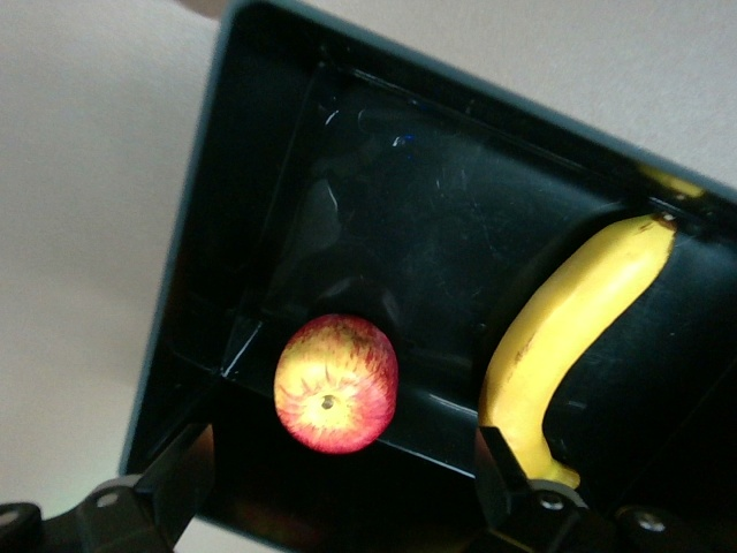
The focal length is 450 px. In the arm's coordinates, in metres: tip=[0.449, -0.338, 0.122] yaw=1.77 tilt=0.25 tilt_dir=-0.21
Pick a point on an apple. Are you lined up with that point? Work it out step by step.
Apple: at (336, 379)
Going straight down, the gripper lands at: (368, 348)
Error right in the picture ≈ -0.015 m
Error up in the picture ≈ -0.010 m
Picture right, in the arm's axes = (cos(yaw), sin(yaw)) = (cos(1.77), sin(1.77)) = (-0.198, 0.980)
Picture up, in the arm's axes = (-sin(yaw), cos(yaw)) = (-0.980, -0.198)
Move = error right * picture right + error up * picture up = -0.015 * (-0.198, 0.980) + (-0.010) * (-0.980, -0.198) = (0.013, -0.013) m
Goal = tip + move = (0.449, -0.338) + (0.013, -0.013) = (0.462, -0.351) m
Length of the move = sqrt(0.013^2 + (-0.013)^2) = 0.018 m
Lined up (within 0.02 m)? 0.018 < 0.02, so yes
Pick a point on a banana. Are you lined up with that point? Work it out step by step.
Banana: at (600, 281)
Going straight down, the gripper lands at: (368, 348)
Error right in the picture ≈ 0.119 m
Error up in the picture ≈ 0.037 m
Picture right, in the arm's axes = (cos(yaw), sin(yaw)) = (cos(1.77), sin(1.77)) = (-0.198, 0.980)
Picture up, in the arm's axes = (-sin(yaw), cos(yaw)) = (-0.980, -0.198)
Move = error right * picture right + error up * picture up = 0.119 * (-0.198, 0.980) + 0.037 * (-0.980, -0.198) = (-0.060, 0.109) m
Goal = tip + move = (0.449, -0.338) + (-0.060, 0.109) = (0.389, -0.229) m
Length of the move = sqrt((-0.060)^2 + 0.109^2) = 0.124 m
Lined up (within 0.02 m)? 0.124 >= 0.02, so no
